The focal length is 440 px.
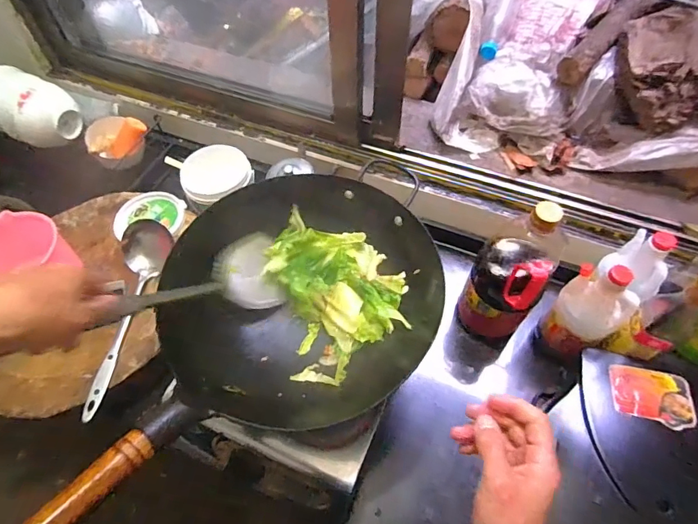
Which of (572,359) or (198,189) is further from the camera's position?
(198,189)

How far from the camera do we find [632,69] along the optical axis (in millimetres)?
762

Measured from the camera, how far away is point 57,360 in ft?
2.19

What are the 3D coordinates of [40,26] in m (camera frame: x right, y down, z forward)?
(-0.662, -0.505, 0.946)

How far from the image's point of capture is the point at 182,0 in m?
1.53

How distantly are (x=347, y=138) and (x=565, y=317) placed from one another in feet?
1.59

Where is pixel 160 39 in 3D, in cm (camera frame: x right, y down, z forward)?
(-45.0, -53.1, 105.0)

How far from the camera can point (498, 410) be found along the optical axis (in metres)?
0.39

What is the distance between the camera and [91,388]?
0.64m

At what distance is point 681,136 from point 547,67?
26.0cm

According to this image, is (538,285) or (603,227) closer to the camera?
(538,285)

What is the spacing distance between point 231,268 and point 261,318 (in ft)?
0.27

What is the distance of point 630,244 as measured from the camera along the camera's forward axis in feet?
2.14

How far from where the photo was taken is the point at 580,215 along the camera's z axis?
75.4 centimetres

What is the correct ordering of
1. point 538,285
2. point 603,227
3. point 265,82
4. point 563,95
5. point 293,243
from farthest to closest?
point 265,82
point 563,95
point 603,227
point 293,243
point 538,285

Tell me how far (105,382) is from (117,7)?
873 mm

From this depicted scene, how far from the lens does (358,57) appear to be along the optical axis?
702 mm

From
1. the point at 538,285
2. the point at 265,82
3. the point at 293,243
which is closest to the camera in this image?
the point at 538,285

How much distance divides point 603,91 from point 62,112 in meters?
1.05

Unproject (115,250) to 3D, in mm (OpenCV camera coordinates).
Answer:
(-409, -20, 771)

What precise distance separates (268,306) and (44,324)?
335 millimetres

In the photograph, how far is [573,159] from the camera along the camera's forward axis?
83.0cm

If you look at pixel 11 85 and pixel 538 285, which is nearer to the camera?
pixel 538 285
